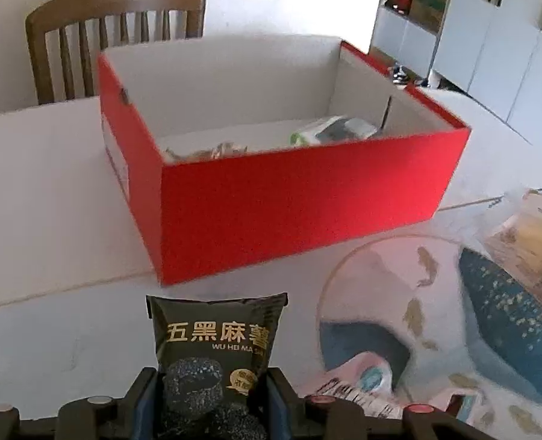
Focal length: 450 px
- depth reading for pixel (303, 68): 501 mm
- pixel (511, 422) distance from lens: 277 mm
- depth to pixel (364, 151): 318 mm
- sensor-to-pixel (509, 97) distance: 2193 mm
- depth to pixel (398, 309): 343 mm
